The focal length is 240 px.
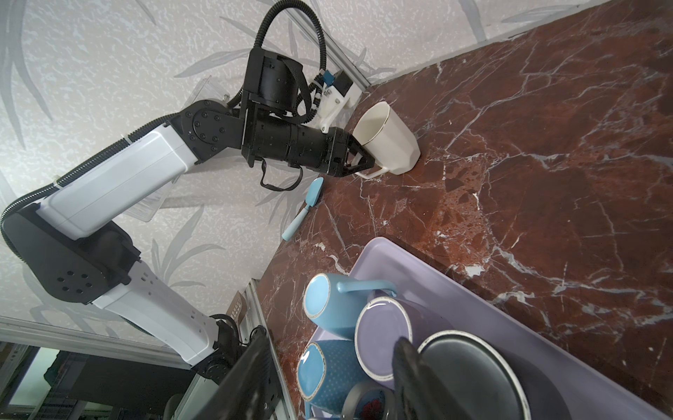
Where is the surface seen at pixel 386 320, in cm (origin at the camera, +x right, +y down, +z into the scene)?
(6.1, 10.6, 24.8)

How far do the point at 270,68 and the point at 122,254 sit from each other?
324mm

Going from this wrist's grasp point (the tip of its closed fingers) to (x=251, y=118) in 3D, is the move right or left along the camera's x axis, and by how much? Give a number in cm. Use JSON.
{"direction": "left", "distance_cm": 9.8}

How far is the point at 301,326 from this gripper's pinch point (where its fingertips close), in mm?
439

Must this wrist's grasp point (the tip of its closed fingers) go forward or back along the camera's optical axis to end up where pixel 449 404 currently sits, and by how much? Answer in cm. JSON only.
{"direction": "back", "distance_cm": 3.3}

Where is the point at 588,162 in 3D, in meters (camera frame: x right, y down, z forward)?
(0.273, -0.049, 0.248)

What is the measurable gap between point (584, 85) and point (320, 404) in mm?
460

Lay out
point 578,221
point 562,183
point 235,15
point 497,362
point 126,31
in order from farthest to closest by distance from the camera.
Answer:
1. point 235,15
2. point 126,31
3. point 562,183
4. point 578,221
5. point 497,362

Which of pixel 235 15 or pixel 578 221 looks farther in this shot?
pixel 235 15

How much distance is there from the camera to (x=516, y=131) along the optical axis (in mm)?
321

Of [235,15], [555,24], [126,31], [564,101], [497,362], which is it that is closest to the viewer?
[497,362]

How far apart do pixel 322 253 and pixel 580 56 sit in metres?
0.50

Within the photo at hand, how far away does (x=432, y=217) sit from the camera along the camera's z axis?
364 millimetres

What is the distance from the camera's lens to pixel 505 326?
0.24m

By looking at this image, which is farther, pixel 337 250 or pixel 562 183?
pixel 337 250

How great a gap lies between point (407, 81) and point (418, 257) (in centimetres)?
44.5

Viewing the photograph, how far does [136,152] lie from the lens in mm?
277

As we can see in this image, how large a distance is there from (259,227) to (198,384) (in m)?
0.51

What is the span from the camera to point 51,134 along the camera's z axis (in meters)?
0.53

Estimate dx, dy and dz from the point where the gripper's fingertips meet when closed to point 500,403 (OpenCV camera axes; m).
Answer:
(0.110, 0.062, 0.055)

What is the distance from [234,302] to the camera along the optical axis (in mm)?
764

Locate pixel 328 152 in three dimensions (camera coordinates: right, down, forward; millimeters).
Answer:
(1, -83, 353)

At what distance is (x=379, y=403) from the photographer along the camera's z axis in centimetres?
27.6

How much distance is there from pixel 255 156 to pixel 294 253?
1.191ft

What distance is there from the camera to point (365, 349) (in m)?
0.25

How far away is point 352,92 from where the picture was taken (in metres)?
0.36

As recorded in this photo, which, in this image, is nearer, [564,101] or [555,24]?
[564,101]
